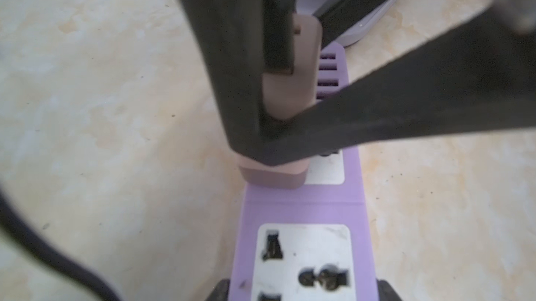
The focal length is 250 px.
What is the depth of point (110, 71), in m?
0.170
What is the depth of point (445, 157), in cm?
14.4
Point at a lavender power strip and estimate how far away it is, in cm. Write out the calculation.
Pixel: (320, 202)
Endpoints: (235, 250), (371, 250)
Size in the image = 371 − 235 = 136 px
Real size ≈ 4.5 cm
Distance = focal length × real size / size in the image = 250 × 4.5 / 136 = 8.3 cm
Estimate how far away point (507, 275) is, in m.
0.110
